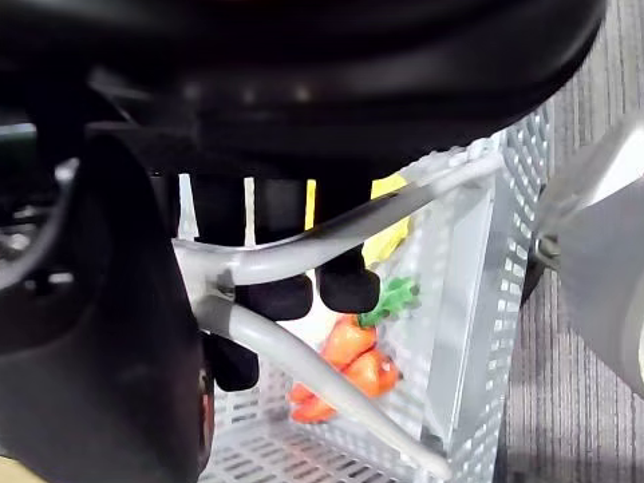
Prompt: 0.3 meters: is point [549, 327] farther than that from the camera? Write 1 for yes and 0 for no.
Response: 1

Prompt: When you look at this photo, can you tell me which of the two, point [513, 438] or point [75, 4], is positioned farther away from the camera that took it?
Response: point [513, 438]

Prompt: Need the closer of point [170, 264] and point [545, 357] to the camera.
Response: point [170, 264]

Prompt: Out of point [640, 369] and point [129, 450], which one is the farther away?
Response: point [640, 369]

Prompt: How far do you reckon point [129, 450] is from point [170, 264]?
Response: 0.030 meters

